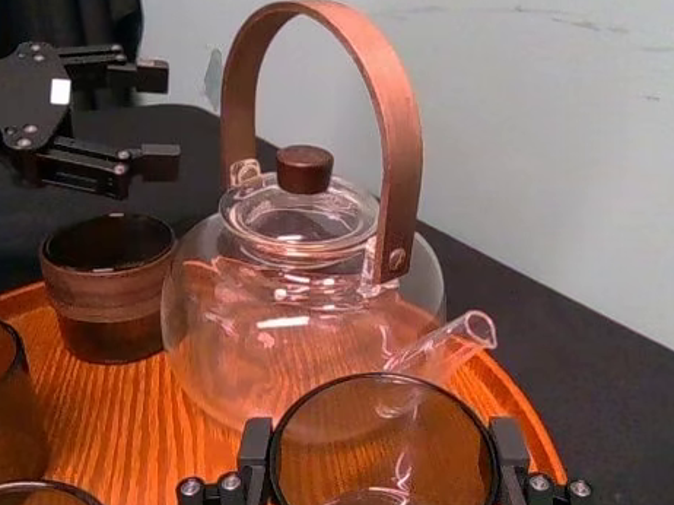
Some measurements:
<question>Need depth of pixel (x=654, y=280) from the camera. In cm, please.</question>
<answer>35.6 centimetres</answer>
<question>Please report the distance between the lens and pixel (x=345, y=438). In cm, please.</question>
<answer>18.9 centimetres</answer>
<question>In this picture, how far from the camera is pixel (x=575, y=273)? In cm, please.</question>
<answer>40.1 centimetres</answer>
